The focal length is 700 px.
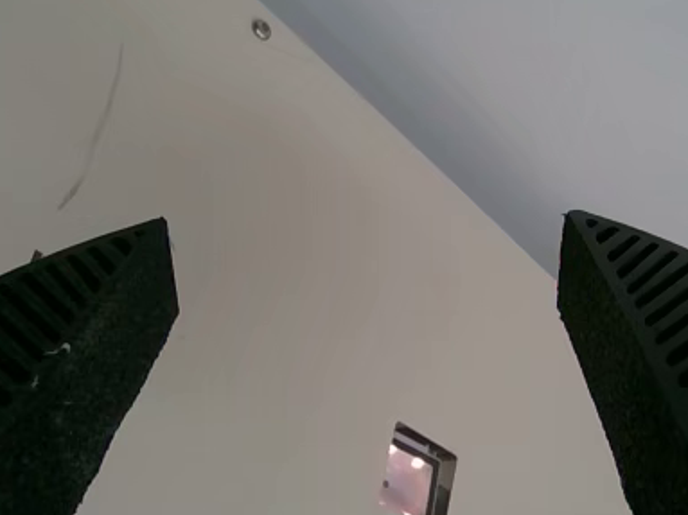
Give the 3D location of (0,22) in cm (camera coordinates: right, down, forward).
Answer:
(-16.6, -11.5, 35.2)

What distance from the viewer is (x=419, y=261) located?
515 millimetres

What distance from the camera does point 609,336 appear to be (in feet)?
0.351

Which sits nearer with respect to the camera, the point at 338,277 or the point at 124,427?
the point at 124,427

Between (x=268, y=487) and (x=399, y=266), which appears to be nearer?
(x=268, y=487)

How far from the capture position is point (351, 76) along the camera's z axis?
57.2 centimetres

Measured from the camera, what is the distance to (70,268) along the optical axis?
4.52 inches

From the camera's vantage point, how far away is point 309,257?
1.460 feet

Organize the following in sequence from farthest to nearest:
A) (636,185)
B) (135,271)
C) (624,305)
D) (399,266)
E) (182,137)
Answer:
(636,185)
(399,266)
(182,137)
(135,271)
(624,305)

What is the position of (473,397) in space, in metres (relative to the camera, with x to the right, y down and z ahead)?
(0.096, 0.103, 0.515)

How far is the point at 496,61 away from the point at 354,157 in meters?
0.137

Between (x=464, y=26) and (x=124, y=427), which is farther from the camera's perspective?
(x=464, y=26)

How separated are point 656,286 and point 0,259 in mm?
298

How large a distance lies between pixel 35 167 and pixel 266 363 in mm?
156

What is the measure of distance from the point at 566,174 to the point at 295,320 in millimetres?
305

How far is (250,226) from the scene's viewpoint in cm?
42.0

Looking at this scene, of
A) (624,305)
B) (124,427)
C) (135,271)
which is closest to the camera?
(624,305)

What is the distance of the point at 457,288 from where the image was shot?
0.538 meters

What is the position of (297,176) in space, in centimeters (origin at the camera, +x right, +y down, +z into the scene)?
(-2.9, -5.2, 45.6)

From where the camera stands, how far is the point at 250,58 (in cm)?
45.7

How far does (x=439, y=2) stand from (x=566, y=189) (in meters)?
0.214

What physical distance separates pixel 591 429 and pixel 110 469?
434 millimetres

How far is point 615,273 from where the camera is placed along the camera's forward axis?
0.108 metres
